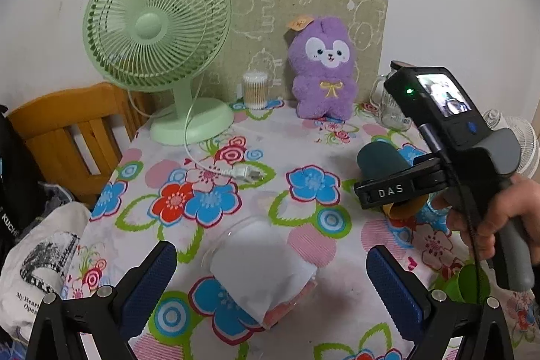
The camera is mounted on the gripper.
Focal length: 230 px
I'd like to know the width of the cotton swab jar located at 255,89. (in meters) About 0.054 meters.
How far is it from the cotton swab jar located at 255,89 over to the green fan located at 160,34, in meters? About 0.251 meters.
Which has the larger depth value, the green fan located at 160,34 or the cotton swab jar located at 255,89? The cotton swab jar.
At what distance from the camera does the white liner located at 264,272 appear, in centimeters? About 15.1 centimeters.
